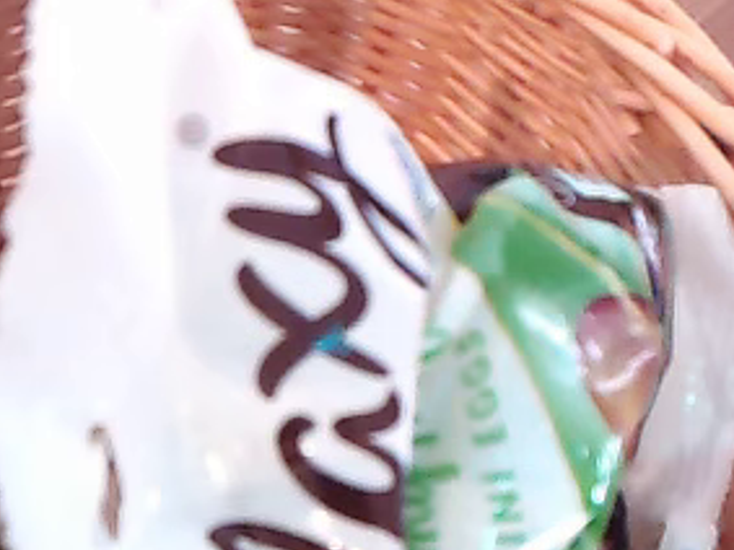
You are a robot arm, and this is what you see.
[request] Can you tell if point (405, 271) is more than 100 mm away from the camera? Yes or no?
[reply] no
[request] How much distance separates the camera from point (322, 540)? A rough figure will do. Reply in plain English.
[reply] Around 71 mm.
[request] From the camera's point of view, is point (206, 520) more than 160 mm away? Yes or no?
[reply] no
